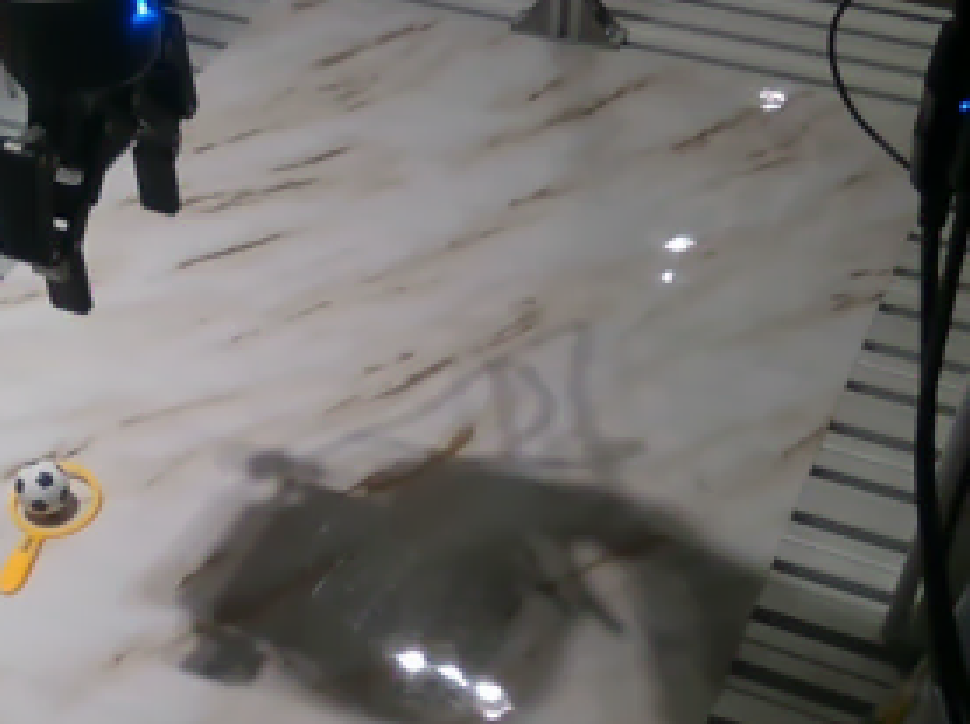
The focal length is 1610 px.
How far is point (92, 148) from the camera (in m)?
0.759
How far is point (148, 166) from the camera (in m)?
0.846
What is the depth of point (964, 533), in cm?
72.5
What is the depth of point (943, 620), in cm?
71.4
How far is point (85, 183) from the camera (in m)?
0.762
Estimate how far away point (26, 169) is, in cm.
72.6
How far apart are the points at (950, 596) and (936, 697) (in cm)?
4.5
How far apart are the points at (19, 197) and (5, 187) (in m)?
0.009
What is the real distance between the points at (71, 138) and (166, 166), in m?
0.099
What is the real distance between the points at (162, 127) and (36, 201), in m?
0.104
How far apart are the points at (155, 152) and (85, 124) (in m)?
0.087
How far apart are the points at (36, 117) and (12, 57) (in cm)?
2.9
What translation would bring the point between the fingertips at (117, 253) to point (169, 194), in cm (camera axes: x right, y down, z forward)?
2.6, -3.4, 1.4
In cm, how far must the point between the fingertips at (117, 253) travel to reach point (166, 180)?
4.8
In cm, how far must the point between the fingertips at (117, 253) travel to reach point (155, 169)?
5.0
